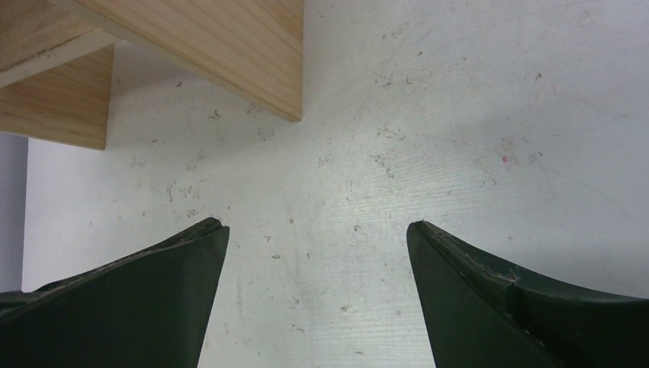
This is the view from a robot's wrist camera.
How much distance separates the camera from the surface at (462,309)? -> 94mm
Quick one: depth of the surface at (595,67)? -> 262mm
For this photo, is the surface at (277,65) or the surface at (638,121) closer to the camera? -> the surface at (638,121)
